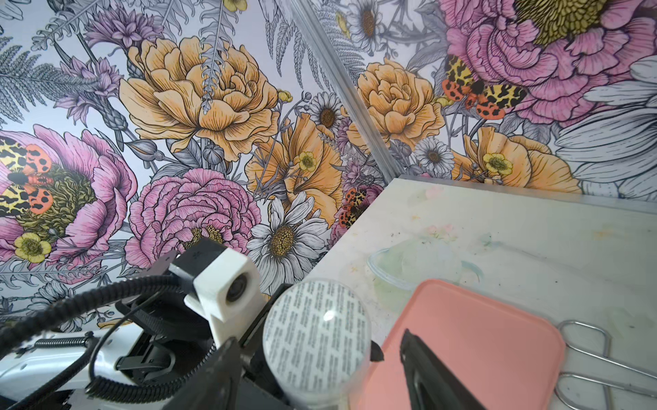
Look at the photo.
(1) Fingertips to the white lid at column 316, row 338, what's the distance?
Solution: Approximately 0.5 centimetres.
